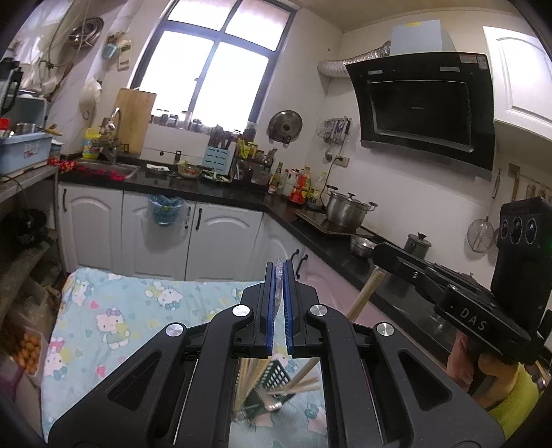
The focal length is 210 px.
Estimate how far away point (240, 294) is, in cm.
66.0
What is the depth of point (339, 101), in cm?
159.3
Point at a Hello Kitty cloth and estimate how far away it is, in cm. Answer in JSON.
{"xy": [110, 315], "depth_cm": 37.0}
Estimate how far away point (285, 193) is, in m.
1.654
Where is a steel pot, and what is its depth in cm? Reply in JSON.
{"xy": [345, 212], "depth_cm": 104.5}
